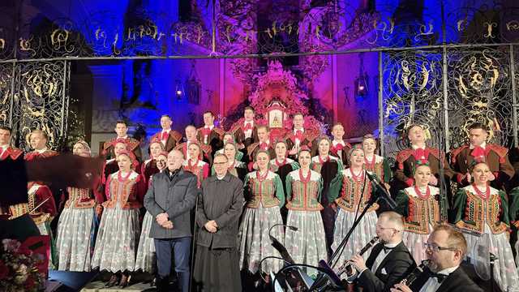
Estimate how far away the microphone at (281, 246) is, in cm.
382.8
